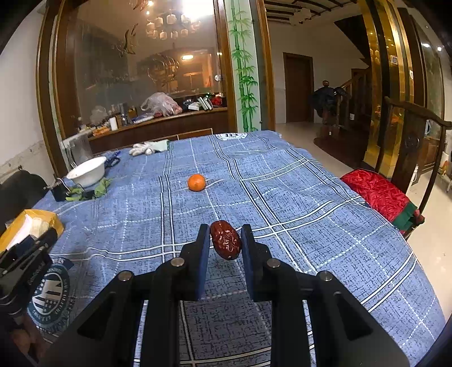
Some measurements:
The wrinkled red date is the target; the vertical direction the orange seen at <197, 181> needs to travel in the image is down.
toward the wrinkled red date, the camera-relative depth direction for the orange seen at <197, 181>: closer
